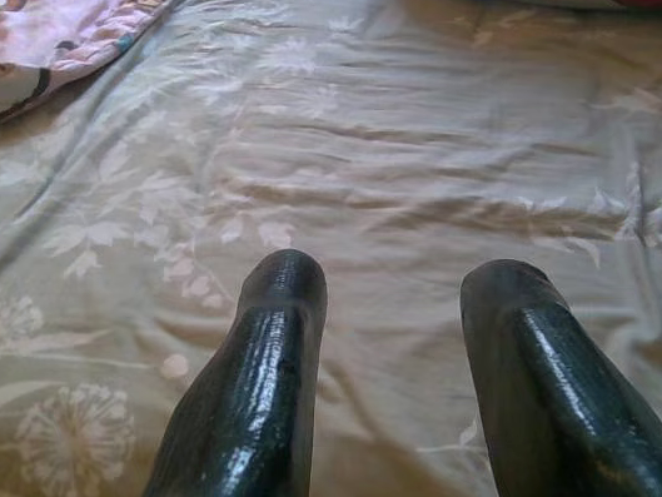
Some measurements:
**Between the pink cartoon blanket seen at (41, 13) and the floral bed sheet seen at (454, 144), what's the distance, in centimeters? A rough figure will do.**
about 57 cm

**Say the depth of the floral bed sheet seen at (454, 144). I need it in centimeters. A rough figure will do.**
about 54 cm

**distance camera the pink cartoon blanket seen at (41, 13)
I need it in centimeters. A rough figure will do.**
about 69 cm

